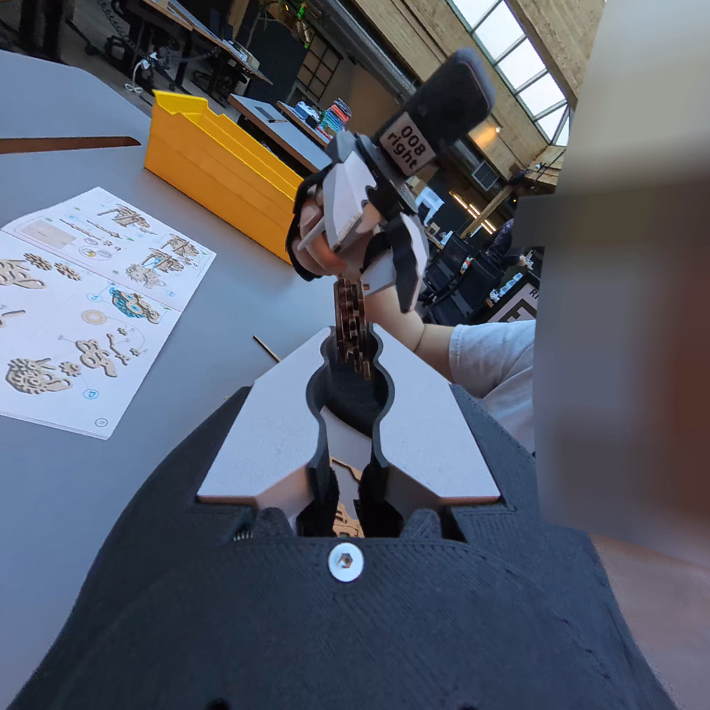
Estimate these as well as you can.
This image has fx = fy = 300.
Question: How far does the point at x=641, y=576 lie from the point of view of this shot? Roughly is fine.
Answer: About 0.24 m from the camera.

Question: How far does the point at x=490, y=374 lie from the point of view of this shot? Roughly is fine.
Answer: About 0.42 m from the camera.

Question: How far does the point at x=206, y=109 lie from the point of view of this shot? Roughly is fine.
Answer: About 0.56 m from the camera.

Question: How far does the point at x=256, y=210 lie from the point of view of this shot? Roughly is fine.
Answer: About 0.50 m from the camera.

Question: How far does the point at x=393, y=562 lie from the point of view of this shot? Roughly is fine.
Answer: About 0.05 m from the camera.

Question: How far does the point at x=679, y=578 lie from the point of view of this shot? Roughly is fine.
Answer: About 0.22 m from the camera.

